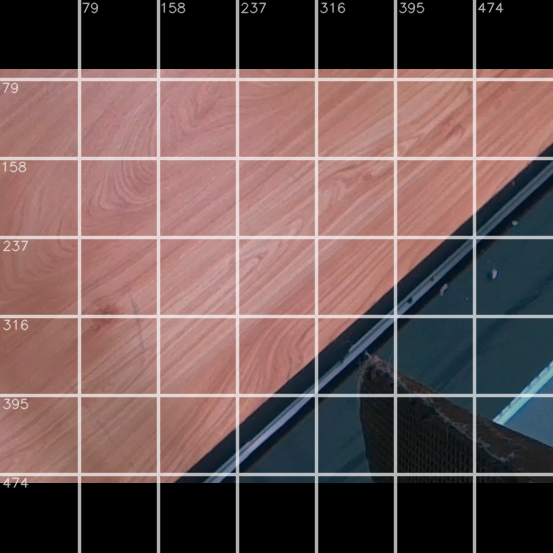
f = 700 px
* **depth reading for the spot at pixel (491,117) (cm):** 49.7
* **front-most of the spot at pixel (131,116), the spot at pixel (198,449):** spot at pixel (131,116)
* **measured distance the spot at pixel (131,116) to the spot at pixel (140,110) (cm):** 0.6
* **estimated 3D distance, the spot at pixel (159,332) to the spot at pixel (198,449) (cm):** 8.3
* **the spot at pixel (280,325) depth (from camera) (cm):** 44.7
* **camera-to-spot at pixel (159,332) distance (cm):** 40.6
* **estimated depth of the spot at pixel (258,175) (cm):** 41.7
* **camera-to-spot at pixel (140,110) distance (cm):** 37.3
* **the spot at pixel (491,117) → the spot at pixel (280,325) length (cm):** 20.0
